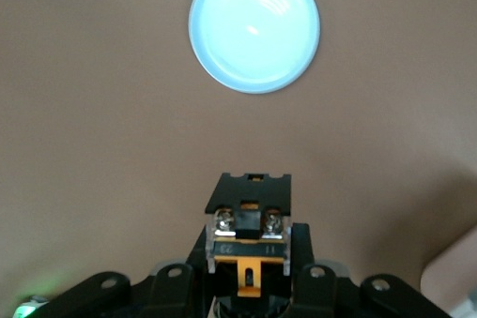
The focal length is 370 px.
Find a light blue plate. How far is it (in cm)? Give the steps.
Location: (253, 12)
Endpoints: (189, 26), (319, 26)
Span in pixels = 319 − 189 = 130 px
Actual span ≈ 19.1 cm
Distance from the camera = focal length × actual span ÷ span in pixels = 370 × 19.1 ÷ 130 = 54.4 cm
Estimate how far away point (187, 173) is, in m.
0.592
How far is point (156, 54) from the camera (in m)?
0.562
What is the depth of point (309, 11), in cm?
52.2
